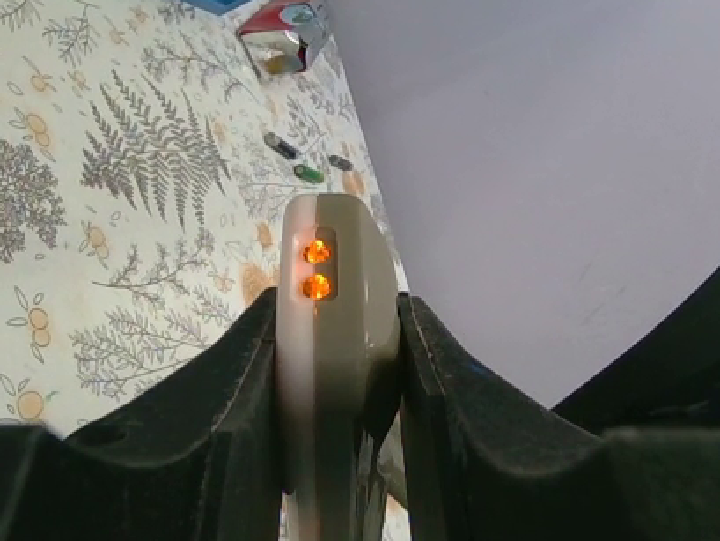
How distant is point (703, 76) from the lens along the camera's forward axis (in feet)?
2.47

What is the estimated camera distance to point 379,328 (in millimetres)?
116

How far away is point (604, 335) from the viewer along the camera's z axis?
794 mm

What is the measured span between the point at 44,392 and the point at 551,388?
0.65 metres

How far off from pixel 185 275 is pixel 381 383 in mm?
300

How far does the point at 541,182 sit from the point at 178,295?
0.55 m

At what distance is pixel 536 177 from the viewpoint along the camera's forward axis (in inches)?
32.17

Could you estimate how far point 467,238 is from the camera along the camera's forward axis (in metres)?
0.85

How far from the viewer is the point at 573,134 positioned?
80.2cm

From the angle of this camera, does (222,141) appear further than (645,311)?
No

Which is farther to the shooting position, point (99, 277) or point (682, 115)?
point (682, 115)

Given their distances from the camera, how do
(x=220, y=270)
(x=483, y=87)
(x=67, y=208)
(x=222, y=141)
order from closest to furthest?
(x=67, y=208) < (x=220, y=270) < (x=222, y=141) < (x=483, y=87)

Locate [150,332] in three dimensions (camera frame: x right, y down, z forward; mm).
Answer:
(-107, 31, 354)

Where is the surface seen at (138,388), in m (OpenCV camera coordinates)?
(-0.106, 0.056, 0.332)

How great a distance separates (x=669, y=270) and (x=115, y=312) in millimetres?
636

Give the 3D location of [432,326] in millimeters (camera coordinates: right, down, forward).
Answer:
(13, 10, 123)

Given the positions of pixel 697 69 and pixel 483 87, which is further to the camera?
pixel 483 87

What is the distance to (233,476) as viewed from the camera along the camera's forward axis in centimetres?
7.6

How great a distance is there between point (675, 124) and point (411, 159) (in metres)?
0.31

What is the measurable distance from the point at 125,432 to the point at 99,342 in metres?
0.26

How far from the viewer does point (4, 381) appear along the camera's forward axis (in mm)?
263

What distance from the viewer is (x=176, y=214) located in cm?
40.7

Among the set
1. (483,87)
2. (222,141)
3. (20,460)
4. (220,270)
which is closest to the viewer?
(20,460)
